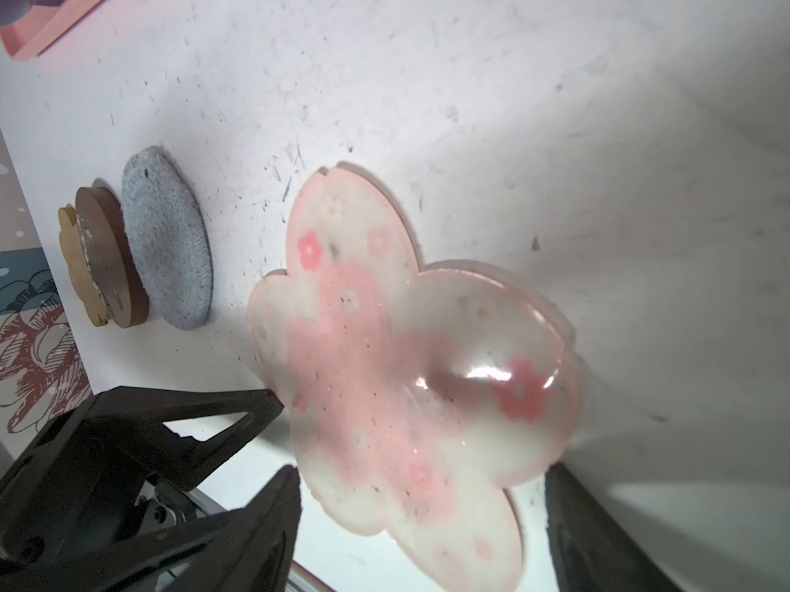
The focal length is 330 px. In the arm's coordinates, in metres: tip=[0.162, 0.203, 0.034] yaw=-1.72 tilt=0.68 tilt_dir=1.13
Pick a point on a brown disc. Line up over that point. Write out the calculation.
Brown disc: at (114, 267)
Spot straight below the gripper: (457, 438)
Gap right in the picture ≈ -0.293 m
Gap up in the picture ≈ 0.020 m
Picture right, in the arm's axes = (cos(yaw), sin(yaw)) = (cos(-1.72), sin(-1.72)) = (-0.149, -0.989)
Picture up, in the arm's axes = (-sin(yaw), cos(yaw)) = (0.989, -0.149)
Move = gap right × picture right + gap up × picture up = -0.293 × (-0.149, -0.989) + 0.020 × (0.989, -0.149) = (0.063, 0.287) m
Target = tip + move = (0.162, 0.203) + (0.063, 0.287) = (0.225, 0.490) m
Distance to move = √(0.063² + 0.287²) = 0.294 m
Lined up to begin with (within 0.02 m)? 0.294 ≥ 0.02, so no
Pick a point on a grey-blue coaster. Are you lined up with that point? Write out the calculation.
Grey-blue coaster: at (168, 240)
Spot straight below the gripper: (457, 438)
Gap right in the picture ≈ -0.195 m
Gap up in the picture ≈ 0.046 m
Picture right, in the arm's axes = (cos(yaw), sin(yaw)) = (cos(-1.72), sin(-1.72)) = (-0.149, -0.989)
Picture up, in the arm's axes = (-sin(yaw), cos(yaw)) = (0.989, -0.149)
Move = gap right × picture right + gap up × picture up = -0.195 × (-0.149, -0.989) + 0.046 × (0.989, -0.149) = (0.075, 0.186) m
Target = tip + move = (0.162, 0.203) + (0.075, 0.186) = (0.237, 0.389) m
Distance to move = √(0.075² + 0.186²) = 0.201 m
Lined up (within 0.02 m)? 0.201 ≥ 0.02, so no
